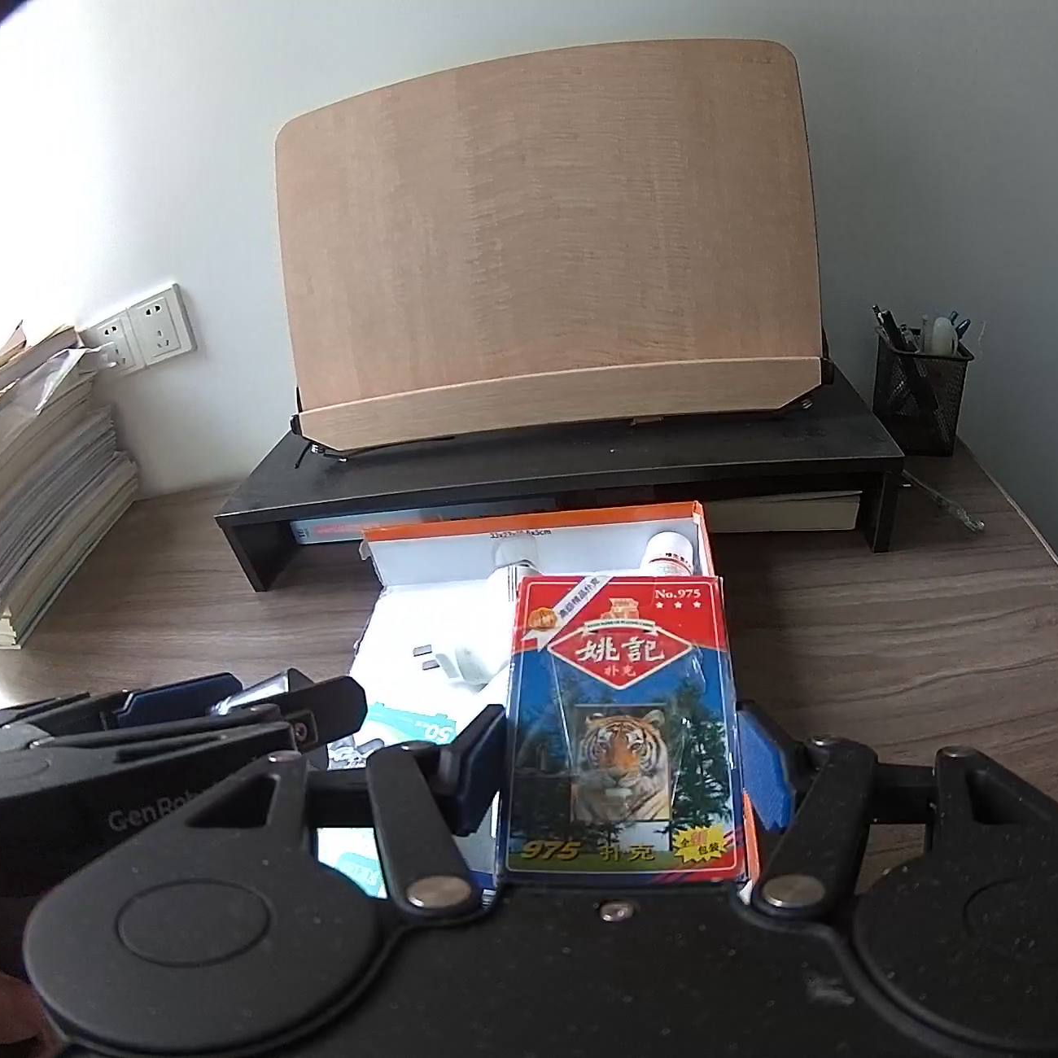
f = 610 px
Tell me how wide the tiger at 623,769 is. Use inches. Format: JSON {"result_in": 0.8}
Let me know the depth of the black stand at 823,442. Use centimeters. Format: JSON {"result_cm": 36.8}
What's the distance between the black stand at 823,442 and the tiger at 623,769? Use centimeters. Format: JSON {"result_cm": 30.3}
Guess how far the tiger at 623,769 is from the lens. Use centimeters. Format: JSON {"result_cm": 12.4}
